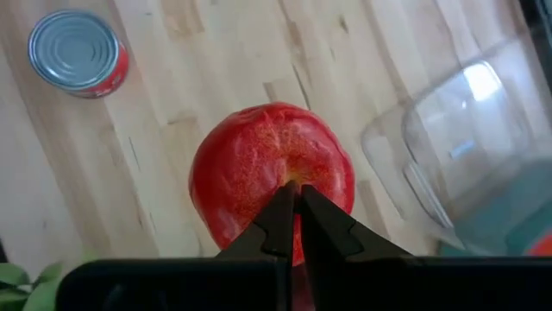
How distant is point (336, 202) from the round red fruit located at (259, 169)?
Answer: 37 mm
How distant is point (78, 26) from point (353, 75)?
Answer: 314 mm
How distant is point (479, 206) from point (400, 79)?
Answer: 206 mm
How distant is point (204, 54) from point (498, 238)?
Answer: 386 mm
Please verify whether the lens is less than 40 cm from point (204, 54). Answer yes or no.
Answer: yes
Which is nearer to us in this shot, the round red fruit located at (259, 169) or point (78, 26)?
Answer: the round red fruit located at (259, 169)
